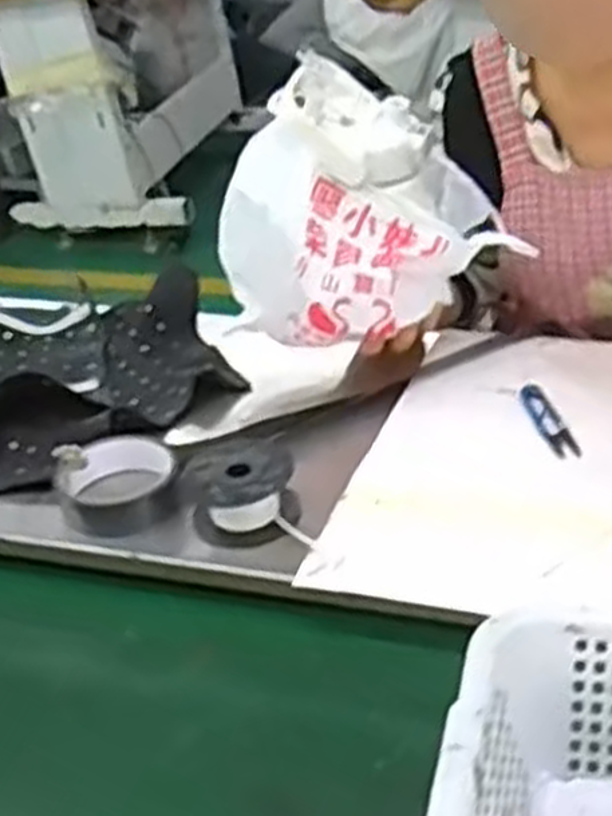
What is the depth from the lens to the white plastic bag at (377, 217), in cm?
87.7
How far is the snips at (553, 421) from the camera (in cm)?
87.1
